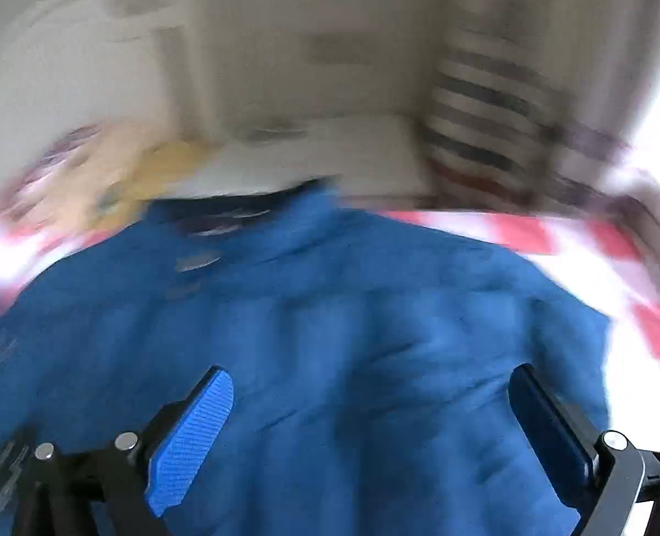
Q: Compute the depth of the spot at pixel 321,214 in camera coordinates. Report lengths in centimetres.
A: Roughly 26.1cm.
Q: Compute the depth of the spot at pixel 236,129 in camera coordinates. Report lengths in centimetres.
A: Roughly 92.0cm.
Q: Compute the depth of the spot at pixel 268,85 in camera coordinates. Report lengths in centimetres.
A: Roughly 83.3cm.
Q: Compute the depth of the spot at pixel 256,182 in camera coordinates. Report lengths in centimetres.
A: Roughly 67.5cm.
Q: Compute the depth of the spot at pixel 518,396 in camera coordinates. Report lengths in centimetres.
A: Roughly 9.0cm.
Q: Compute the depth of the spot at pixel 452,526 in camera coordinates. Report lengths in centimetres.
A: Roughly 10.6cm.
